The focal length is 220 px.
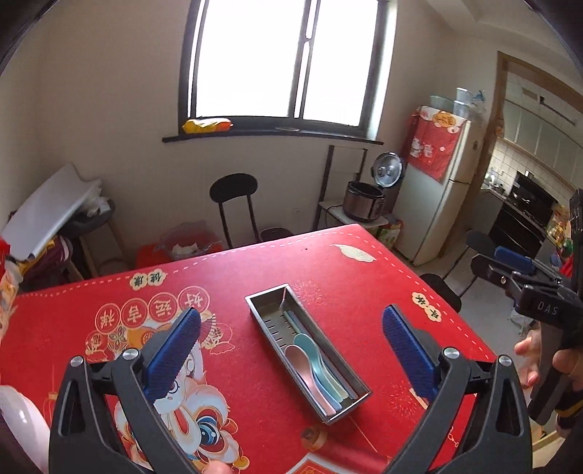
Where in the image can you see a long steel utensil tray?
(269, 329)

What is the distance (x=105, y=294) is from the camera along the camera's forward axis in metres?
0.401

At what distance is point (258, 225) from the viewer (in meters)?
1.515

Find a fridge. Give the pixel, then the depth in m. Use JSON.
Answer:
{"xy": [437, 204], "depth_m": 1.513}

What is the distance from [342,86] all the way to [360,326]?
1608mm

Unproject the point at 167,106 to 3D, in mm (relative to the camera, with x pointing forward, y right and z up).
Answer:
(822, -596, 663)

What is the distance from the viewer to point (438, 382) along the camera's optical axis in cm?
6.0

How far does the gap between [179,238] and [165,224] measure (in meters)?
0.123

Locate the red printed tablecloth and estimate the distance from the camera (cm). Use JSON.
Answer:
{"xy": [346, 276], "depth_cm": 57.8}

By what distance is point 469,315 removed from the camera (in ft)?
4.575

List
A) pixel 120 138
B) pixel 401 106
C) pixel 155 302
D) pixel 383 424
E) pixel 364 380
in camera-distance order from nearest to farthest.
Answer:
pixel 383 424
pixel 364 380
pixel 155 302
pixel 120 138
pixel 401 106

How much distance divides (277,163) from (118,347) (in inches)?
48.86

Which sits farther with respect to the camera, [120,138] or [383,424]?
[120,138]

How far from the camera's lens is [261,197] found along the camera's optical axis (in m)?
1.396

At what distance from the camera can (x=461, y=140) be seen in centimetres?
117.6

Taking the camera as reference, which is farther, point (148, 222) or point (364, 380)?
point (148, 222)

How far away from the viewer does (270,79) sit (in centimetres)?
109.3

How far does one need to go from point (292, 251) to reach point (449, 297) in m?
0.930

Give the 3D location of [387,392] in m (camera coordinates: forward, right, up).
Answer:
(0.323, 0.183, -0.282)

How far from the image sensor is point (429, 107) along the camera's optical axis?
1.319 metres
